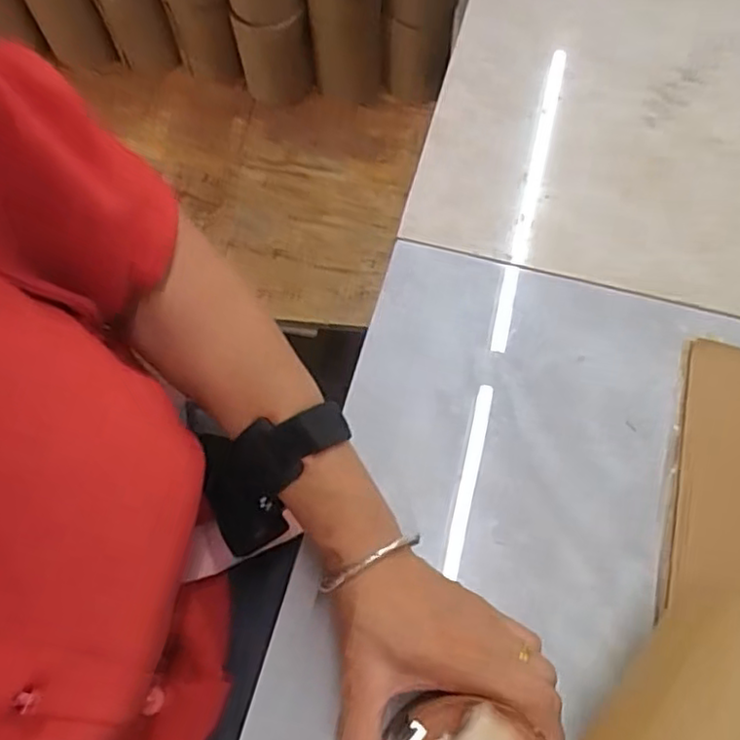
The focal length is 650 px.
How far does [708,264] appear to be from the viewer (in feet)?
1.48

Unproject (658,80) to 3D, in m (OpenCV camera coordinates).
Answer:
(0.227, -0.224, 0.522)

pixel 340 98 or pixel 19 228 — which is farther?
pixel 340 98

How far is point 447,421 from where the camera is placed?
0.41 meters

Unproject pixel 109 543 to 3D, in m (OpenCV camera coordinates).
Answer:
(-0.100, 0.068, 0.249)

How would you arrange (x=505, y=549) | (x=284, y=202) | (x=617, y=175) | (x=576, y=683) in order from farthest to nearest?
(x=284, y=202), (x=617, y=175), (x=505, y=549), (x=576, y=683)

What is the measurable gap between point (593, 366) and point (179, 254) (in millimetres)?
263

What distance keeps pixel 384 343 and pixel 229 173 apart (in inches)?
19.36

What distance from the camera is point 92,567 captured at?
0.24 meters

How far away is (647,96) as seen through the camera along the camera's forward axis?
519 millimetres

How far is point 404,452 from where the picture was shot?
398mm

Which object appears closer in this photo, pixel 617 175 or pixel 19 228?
pixel 19 228

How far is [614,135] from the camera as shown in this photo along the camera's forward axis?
1.667ft

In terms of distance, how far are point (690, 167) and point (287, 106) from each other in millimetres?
549

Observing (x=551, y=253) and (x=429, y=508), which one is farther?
(x=551, y=253)

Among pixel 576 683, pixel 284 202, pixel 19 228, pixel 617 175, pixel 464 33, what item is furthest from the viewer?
pixel 284 202

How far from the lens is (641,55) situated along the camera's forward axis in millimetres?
533

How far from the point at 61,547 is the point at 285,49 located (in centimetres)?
72.0

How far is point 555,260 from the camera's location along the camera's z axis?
17.99 inches

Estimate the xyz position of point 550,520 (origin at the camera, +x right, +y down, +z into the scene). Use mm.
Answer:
(110, 92, 381)

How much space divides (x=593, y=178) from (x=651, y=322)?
12.4 centimetres

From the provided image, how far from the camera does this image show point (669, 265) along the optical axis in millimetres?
450

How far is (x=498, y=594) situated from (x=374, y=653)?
0.314 ft
